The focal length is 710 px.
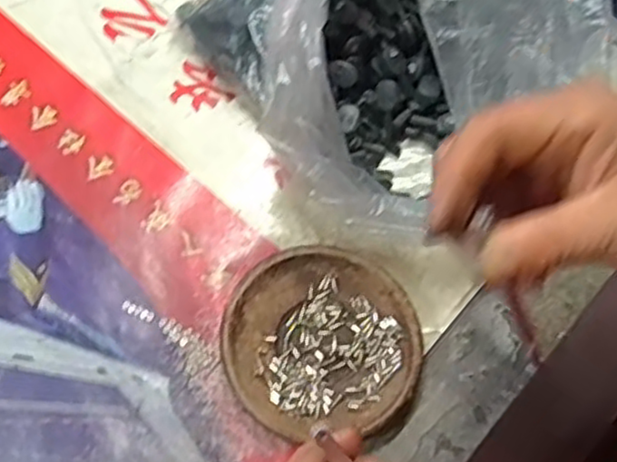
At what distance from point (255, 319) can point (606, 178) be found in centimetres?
22.8

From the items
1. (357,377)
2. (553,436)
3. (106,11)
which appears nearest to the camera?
(357,377)

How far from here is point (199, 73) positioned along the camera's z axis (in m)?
0.477

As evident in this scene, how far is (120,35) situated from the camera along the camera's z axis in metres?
0.485

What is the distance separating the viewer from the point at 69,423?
0.419 meters

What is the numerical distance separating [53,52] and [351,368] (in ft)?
0.973

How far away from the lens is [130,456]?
0.413 meters

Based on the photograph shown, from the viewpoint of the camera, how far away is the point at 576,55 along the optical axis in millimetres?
399

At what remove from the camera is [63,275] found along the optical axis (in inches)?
17.44

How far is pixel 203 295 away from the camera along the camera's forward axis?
43.8cm

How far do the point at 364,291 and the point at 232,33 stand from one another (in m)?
0.183

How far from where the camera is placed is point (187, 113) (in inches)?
18.52

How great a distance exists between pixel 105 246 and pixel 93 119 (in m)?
0.089

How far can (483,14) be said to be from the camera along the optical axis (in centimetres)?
41.9

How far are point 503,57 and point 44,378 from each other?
338 mm

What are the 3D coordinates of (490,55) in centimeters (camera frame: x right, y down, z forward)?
(10.8, -10.5, 42.6)

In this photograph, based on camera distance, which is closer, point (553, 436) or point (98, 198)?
point (98, 198)

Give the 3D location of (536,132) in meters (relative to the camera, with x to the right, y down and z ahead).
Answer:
(0.080, -0.035, 0.254)

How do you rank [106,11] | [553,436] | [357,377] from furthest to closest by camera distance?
1. [553,436]
2. [106,11]
3. [357,377]

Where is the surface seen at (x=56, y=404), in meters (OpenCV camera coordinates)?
(-0.154, 0.105, 0.422)

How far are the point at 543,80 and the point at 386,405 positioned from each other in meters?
0.206

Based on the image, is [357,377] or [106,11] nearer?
[357,377]
